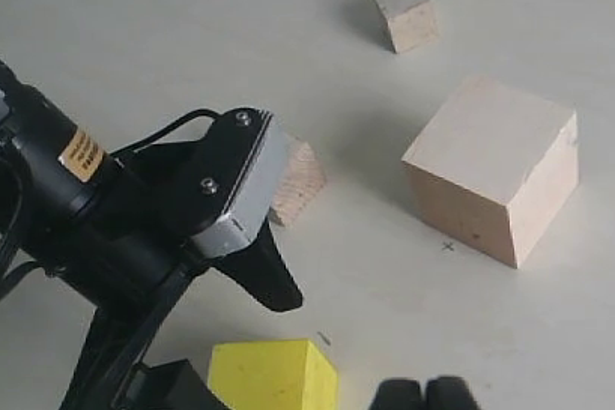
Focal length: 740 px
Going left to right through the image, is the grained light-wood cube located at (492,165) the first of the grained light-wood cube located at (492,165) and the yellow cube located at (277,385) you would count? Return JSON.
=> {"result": "no"}
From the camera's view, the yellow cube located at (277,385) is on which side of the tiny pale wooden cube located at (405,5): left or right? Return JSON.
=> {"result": "left"}
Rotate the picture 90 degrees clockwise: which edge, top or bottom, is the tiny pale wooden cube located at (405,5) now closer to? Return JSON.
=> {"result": "bottom"}
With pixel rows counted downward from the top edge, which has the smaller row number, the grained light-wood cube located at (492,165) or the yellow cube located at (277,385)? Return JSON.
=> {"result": "the grained light-wood cube"}
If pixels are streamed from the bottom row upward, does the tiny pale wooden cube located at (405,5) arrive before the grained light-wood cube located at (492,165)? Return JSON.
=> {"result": "no"}
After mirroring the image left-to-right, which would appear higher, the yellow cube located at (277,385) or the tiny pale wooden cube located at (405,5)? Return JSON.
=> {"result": "the tiny pale wooden cube"}
